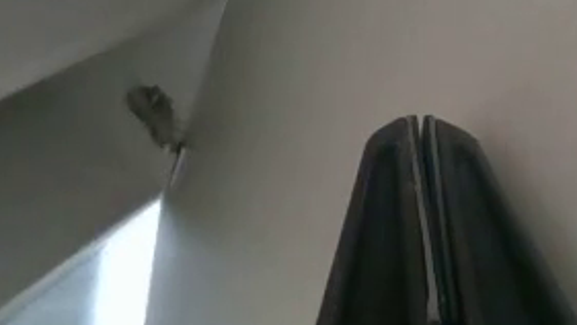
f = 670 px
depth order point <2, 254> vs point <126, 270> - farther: Point <126, 270>.
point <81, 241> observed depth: 62.2 centimetres.
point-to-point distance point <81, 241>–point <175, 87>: 17.0 centimetres.
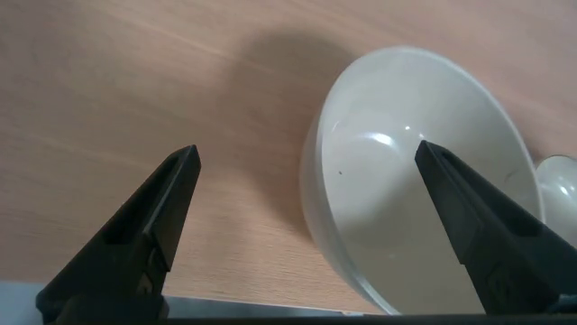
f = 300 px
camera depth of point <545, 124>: 29.8 centimetres.
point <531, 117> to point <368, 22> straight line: 20.8 centimetres.
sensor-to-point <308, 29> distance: 20.3 centimetres.
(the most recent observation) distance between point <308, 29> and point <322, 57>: 2.2 centimetres.
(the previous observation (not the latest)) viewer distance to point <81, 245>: 62.0 centimetres.
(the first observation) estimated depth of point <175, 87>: 56.8 centimetres.
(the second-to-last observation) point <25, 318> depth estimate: 68.7 centimetres.
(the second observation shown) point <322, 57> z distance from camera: 20.4 centimetres.
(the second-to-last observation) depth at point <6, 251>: 59.1 centimetres.
